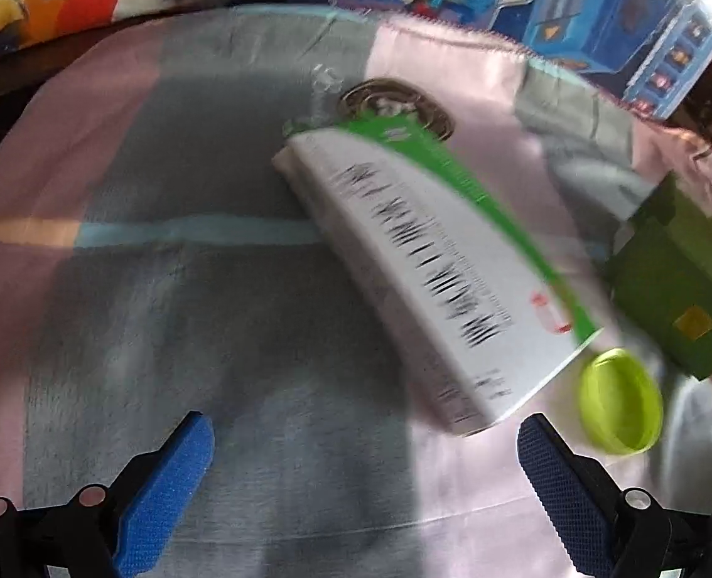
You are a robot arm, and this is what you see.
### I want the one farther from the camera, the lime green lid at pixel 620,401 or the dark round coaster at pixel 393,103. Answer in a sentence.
Of the two, the lime green lid at pixel 620,401 and the dark round coaster at pixel 393,103, the farther is the dark round coaster.

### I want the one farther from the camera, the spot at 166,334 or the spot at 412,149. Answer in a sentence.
Of the two, the spot at 166,334 and the spot at 412,149, the farther is the spot at 412,149.

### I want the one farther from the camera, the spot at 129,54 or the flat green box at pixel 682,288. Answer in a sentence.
Of the two, the spot at 129,54 and the flat green box at pixel 682,288, the farther is the spot at 129,54.

